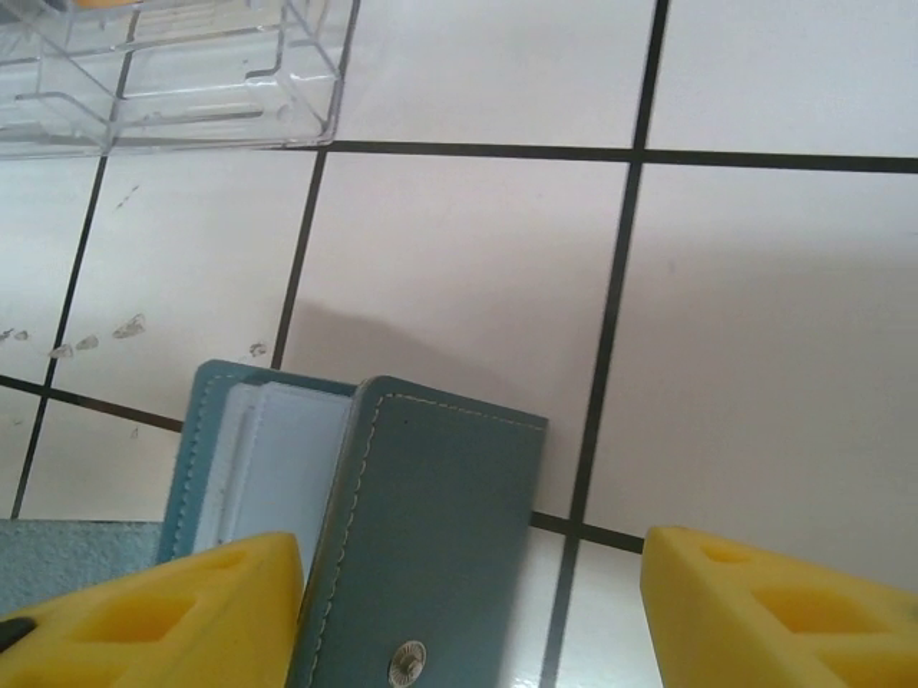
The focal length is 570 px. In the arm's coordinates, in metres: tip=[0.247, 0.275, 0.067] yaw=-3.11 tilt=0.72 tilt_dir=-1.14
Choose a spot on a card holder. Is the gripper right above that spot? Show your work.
Card holder: pixel (432, 532)
Where the gripper would land: (542, 521)
Gap right in the picture ≈ -0.013 m
Gap up in the picture ≈ 0.002 m
Picture right, in the arm's axes = (cos(yaw), sin(yaw)) = (cos(-3.11), sin(-3.11)) = (-1.000, -0.032)
Picture up, in the arm's axes = (-sin(yaw), cos(yaw)) = (0.032, -1.000)
Move = gap right × picture right + gap up × picture up = -0.013 × (-1.000, -0.032) + 0.002 × (0.032, -1.000) = (0.013, -0.002) m
Target = tip + move = (0.247, 0.275) + (0.013, -0.002) = (0.260, 0.273) m
Distance to move = √(0.013² + (-0.002)²) = 0.013 m
Lined up (within 0.02 m)? 0.013 < 0.02, so yes
